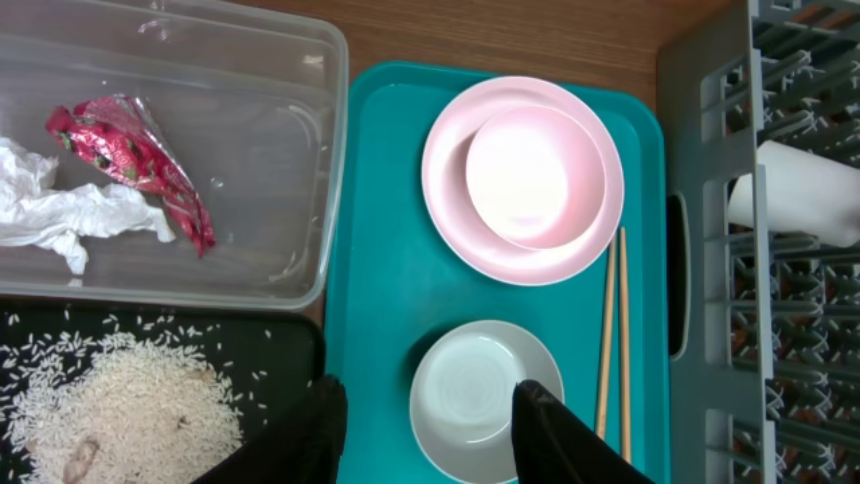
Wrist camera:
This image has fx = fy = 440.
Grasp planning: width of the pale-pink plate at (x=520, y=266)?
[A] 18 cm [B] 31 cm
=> [A]
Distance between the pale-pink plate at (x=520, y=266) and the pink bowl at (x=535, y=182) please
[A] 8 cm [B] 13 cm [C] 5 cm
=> [A]
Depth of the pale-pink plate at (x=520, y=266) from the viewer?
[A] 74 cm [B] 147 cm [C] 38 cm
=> [C]
